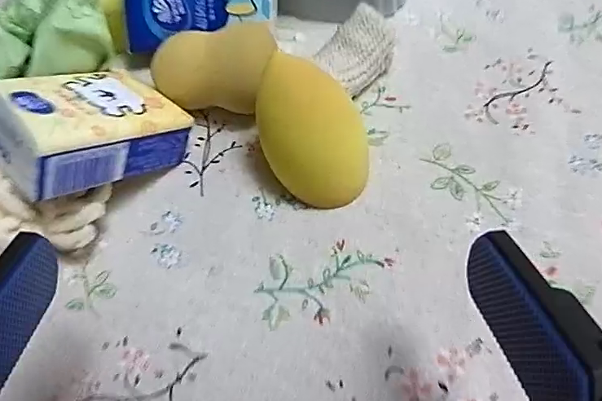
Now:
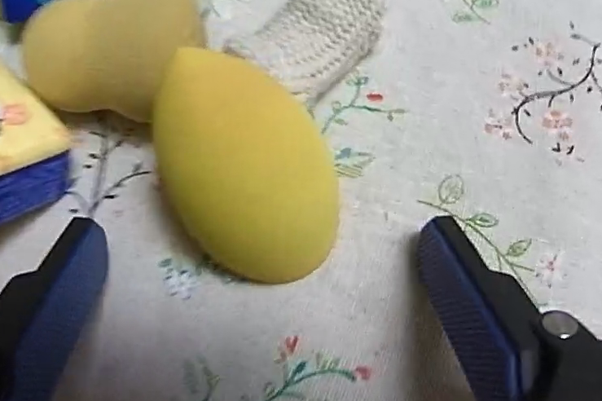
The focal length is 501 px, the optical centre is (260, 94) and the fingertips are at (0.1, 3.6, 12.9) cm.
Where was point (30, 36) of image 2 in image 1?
[159, 56]
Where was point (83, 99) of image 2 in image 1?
[199, 97]
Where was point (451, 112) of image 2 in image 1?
[441, 106]
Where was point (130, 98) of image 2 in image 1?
[235, 94]
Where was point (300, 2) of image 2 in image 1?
[339, 37]
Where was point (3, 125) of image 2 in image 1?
[148, 108]
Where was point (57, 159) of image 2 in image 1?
[184, 131]
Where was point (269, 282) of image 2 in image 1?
[324, 207]
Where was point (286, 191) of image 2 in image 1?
[338, 148]
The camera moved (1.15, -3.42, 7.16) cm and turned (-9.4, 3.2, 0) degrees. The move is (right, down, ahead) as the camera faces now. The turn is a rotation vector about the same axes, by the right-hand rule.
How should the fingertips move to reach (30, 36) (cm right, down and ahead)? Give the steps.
Same point in image 1: (159, 56)
Lens distortion: too large to triangulate
Depth ≈ 13.3 cm
Right of the camera ≈ -6.6 cm
Down from the camera ≈ -1.7 cm
From the fingertips = (right, down, depth) − fingertips = (-6.6, -1.7, 13.3) − (0.1, 3.6, 12.9) = (-6.7, -5.3, 0.4) cm
Is that point where the fingertips would close? no
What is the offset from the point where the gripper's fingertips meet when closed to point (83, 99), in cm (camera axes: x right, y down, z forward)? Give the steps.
Same point in image 1: (199, 97)
Lens distortion: too large to triangulate
Depth ≈ 13.4 cm
Right of the camera ≈ -5.0 cm
Down from the camera ≈ 0.1 cm
From the fingertips = (right, down, depth) − fingertips = (-5.0, 0.1, 13.4) − (0.1, 3.6, 12.9) = (-5.1, -3.5, 0.5) cm
Is that point where the fingertips would close? no
